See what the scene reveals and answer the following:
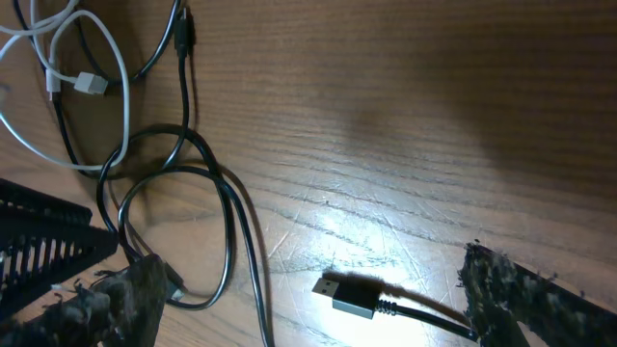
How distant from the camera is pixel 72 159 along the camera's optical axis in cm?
24.7

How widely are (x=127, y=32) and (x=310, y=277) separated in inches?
7.72

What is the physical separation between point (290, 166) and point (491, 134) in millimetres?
96

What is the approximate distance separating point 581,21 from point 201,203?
0.203 m

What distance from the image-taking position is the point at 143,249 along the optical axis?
23.2 centimetres

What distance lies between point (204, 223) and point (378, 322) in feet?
0.393

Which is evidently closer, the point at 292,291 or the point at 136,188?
the point at 292,291

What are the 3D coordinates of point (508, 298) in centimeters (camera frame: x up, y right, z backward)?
(-3.1, 4.9, -7.6)

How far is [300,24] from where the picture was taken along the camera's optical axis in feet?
0.513

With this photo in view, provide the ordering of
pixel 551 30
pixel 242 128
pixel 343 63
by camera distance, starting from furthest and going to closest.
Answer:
1. pixel 242 128
2. pixel 343 63
3. pixel 551 30

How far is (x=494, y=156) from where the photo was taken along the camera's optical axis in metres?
0.131

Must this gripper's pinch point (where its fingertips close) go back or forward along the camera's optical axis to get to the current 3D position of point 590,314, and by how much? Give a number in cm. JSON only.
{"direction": "back", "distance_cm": 3.3}

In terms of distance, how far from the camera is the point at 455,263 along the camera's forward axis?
14.4cm

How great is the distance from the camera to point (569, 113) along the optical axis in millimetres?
119

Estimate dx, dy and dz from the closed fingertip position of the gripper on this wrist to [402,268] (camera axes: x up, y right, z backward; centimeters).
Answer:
(-1.3, 4.8, -5.9)

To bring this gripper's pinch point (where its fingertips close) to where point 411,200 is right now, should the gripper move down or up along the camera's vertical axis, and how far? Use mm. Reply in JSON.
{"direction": "up", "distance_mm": 21}

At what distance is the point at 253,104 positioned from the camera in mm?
175

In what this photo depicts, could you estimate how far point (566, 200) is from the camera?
0.123 meters

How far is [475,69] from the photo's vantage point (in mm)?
129

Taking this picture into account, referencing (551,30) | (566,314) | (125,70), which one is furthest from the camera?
(125,70)

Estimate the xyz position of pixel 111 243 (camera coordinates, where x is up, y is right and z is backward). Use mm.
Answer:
(-47, -129, -205)

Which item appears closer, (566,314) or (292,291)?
(566,314)

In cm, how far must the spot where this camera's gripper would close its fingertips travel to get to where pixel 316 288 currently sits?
8.2

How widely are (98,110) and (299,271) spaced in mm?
187

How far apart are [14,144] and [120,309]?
0.306 m

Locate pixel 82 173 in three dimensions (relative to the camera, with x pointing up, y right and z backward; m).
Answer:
(-0.001, -0.178, -0.247)

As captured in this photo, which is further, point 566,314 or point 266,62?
point 266,62
